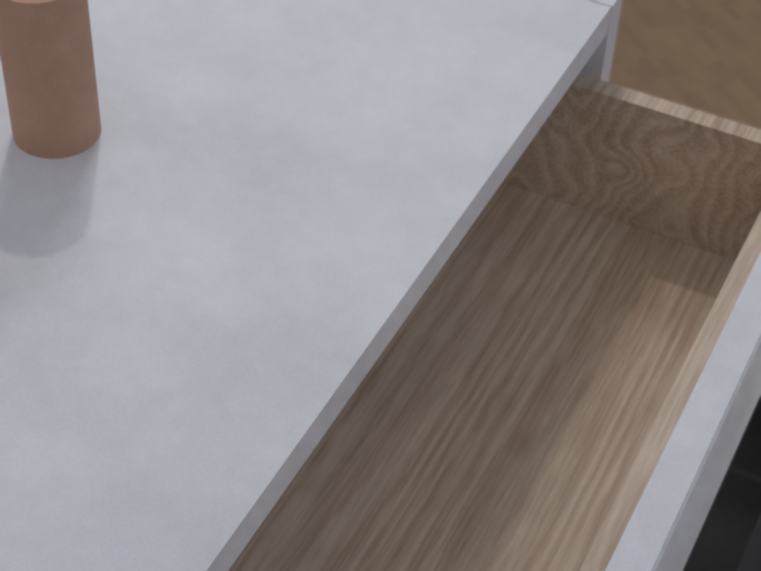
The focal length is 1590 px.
the spot at (x=675, y=169) or the spot at (x=504, y=534) nearer camera - the spot at (x=504, y=534)
farthest of the spot at (x=602, y=49) and the spot at (x=341, y=172) - the spot at (x=602, y=49)
estimated 3D distance, the spot at (x=357, y=301) to the spot at (x=504, y=534) - 101 mm
range to the spot at (x=357, y=301) - 474 mm
the spot at (x=341, y=172)–the spot at (x=675, y=169) distance - 154 mm
camera depth of the spot at (x=38, y=432) - 432 mm
estimated depth of the spot at (x=641, y=528) - 434 mm
